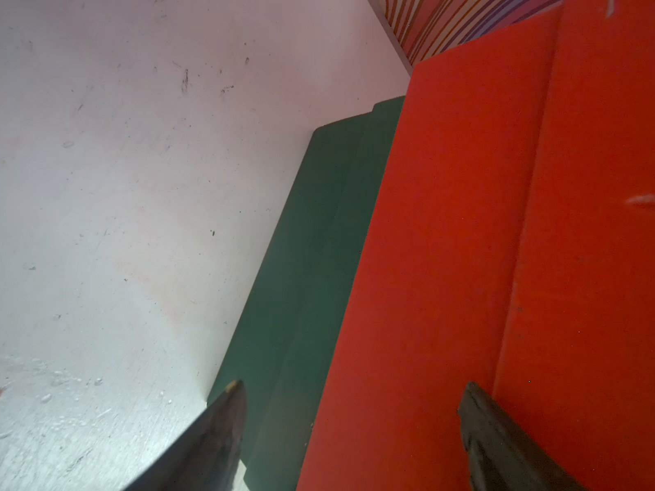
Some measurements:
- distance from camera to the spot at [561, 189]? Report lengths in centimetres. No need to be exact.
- 9 centimetres
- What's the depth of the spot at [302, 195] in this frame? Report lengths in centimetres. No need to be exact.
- 24 centimetres
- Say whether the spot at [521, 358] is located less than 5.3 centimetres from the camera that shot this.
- No
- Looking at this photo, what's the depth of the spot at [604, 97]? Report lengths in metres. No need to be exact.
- 0.09 metres
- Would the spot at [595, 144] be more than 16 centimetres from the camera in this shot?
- No
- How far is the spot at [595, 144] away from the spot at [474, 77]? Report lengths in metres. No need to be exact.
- 0.07 metres
